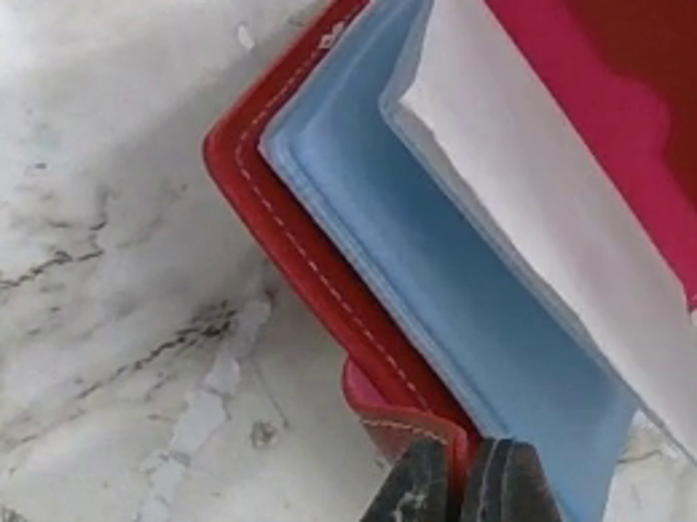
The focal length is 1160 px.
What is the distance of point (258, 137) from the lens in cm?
17.4

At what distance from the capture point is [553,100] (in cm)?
22.5

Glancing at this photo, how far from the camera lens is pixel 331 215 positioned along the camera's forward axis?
0.171 meters

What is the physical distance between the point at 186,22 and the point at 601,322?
92 mm

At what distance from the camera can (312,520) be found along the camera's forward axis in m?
0.236

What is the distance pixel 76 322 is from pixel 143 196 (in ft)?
0.083

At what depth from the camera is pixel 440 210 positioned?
185mm

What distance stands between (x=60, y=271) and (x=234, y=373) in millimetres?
37

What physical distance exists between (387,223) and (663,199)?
0.085 m

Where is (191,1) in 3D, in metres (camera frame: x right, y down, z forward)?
(-0.026, -0.046, 0.214)

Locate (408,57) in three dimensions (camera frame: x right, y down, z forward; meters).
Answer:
(0.009, -0.029, 0.171)

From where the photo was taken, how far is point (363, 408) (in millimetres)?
192

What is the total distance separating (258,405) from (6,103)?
71mm

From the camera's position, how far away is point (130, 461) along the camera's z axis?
222 mm

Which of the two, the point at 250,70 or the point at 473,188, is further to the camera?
the point at 250,70

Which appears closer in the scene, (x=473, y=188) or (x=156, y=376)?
(x=473, y=188)

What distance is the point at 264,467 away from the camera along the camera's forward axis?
0.231 m

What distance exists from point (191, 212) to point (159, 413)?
38 mm

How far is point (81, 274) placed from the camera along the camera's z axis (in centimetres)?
21.5

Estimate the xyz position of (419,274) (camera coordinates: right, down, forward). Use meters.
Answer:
(0.011, 0.002, 0.177)
